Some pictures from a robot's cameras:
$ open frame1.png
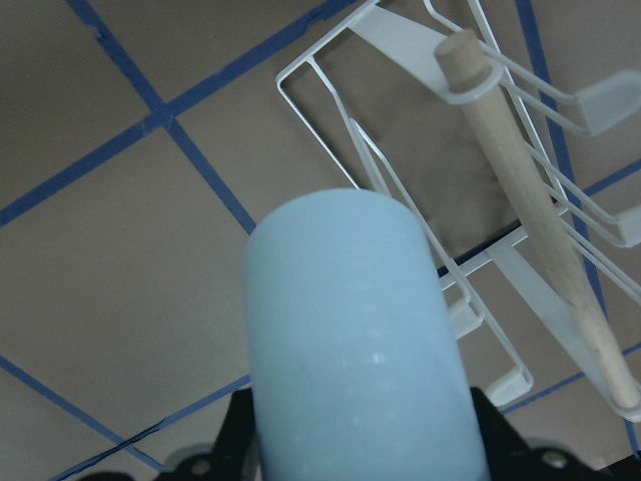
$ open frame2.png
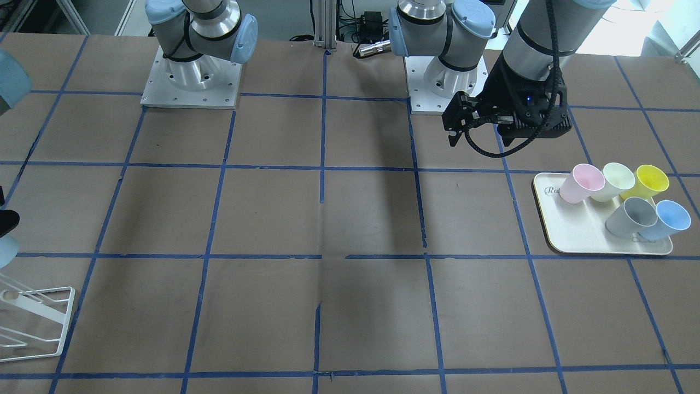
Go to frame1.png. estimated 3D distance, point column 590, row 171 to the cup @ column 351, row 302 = 33 cm
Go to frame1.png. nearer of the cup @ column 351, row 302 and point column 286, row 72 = the cup @ column 351, row 302
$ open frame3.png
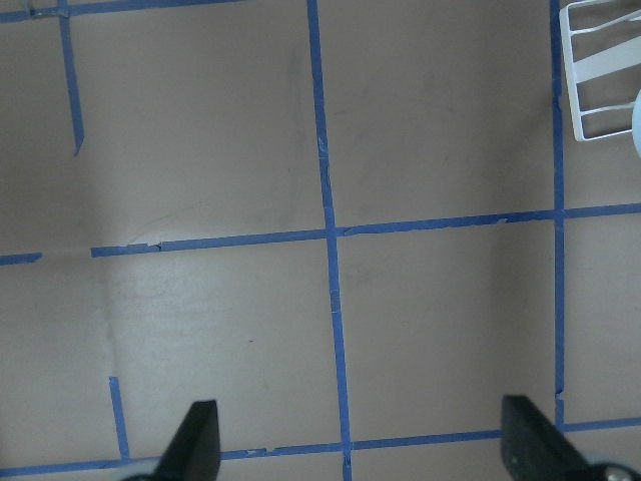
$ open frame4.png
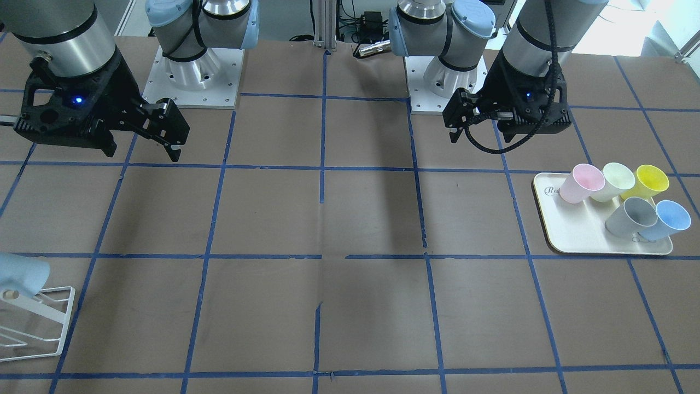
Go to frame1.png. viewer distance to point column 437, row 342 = 14 cm
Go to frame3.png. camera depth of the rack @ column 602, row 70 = 41 cm
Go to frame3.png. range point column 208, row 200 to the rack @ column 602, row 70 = 39 cm
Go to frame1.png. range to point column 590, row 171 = 38 cm
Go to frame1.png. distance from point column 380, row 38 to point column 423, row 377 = 17 cm
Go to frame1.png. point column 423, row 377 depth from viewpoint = 13 cm
